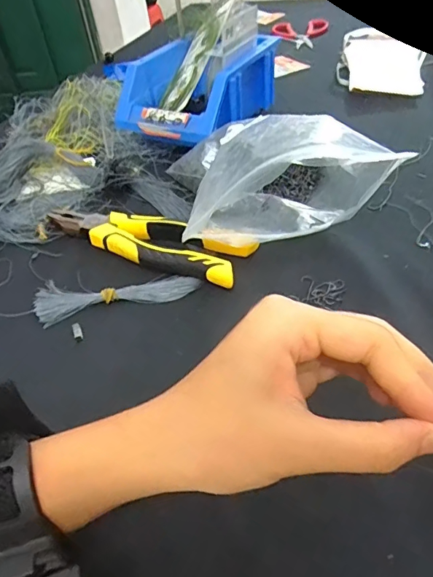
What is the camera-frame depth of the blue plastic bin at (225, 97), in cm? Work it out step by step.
Edge pixels: (108, 78), (279, 41)
True size across the view ≈ 20.3 cm
Size in pixels = √((279 − 108)² + (78 − 41)²) = 175 px
Focal length ≈ 460 px
Depth = focal length × true size / size in pixels = 460 × 20.3 / 175 = 53.4 cm
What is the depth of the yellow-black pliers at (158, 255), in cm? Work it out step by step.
Edge pixels: (48, 215), (233, 267)
True size across the view ≈ 16.3 cm
Size in pixels = √((233 − 48)² + (267 − 215)²) = 192 px
Depth = focal length × true size / size in pixels = 460 × 16.3 / 192 = 39.1 cm
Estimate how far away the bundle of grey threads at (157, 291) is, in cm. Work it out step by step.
Edge pixels: (34, 313), (198, 280)
True size across the view ≈ 12.6 cm
Size in pixels = √((198 − 34)² + (313 − 280)²) = 167 px
Depth = focal length × true size / size in pixels = 460 × 12.6 / 167 = 34.7 cm
